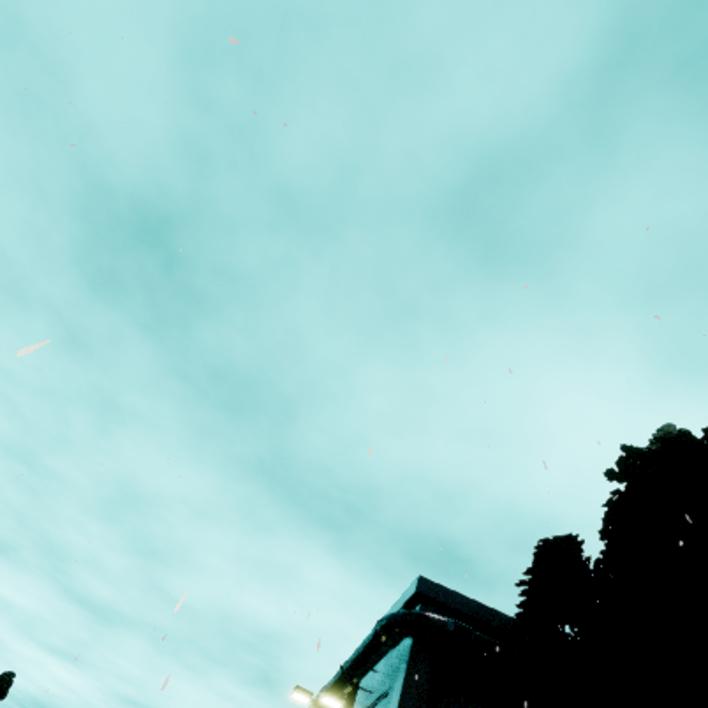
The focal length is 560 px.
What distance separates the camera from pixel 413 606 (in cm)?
2265

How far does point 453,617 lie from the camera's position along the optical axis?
2222 cm

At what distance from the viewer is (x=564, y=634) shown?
681 inches

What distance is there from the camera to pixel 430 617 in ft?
68.4

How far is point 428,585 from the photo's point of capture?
2222 centimetres

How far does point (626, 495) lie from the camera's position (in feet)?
42.4

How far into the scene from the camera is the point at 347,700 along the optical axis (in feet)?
90.6
